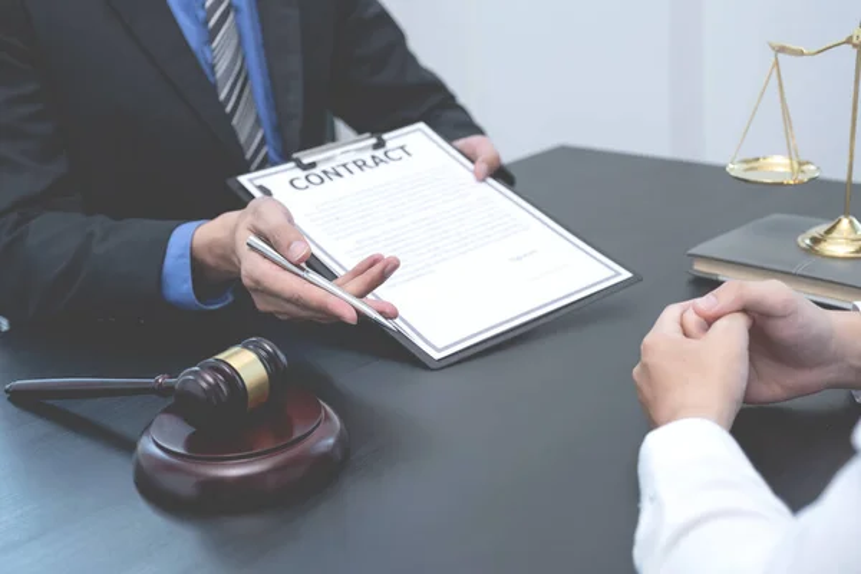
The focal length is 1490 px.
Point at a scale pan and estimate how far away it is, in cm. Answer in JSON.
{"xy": [772, 171], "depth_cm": 120.0}
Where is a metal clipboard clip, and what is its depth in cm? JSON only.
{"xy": [336, 149], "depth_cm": 124.6}
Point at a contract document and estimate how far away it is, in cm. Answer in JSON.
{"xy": [438, 238], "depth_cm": 117.4}
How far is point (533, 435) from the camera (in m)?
0.98
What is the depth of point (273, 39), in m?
1.44
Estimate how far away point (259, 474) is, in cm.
92.3
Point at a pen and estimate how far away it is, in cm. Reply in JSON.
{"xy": [316, 280], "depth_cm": 107.7}
